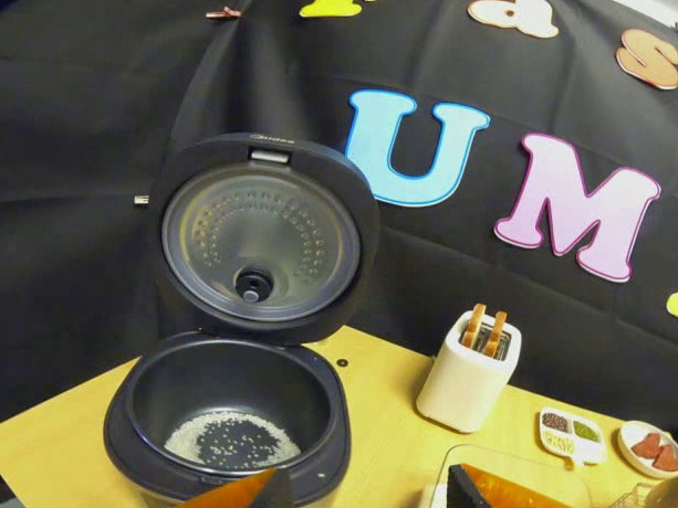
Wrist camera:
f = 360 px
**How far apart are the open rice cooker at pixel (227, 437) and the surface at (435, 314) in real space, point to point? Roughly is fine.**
A string stretched from the open rice cooker at pixel (227, 437) to the surface at (435, 314) would measure 57cm.

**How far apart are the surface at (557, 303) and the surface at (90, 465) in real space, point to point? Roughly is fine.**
A string stretched from the surface at (557, 303) to the surface at (90, 465) would measure 92cm.

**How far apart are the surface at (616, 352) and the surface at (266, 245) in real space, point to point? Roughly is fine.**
A string stretched from the surface at (616, 352) to the surface at (266, 245) would measure 84cm.

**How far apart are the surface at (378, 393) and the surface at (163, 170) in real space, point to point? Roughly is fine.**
A string stretched from the surface at (378, 393) to the surface at (163, 170) would measure 51cm.

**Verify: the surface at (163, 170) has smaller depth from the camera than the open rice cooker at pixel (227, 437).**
yes

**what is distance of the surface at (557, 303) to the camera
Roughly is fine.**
The depth of the surface at (557, 303) is 68cm.

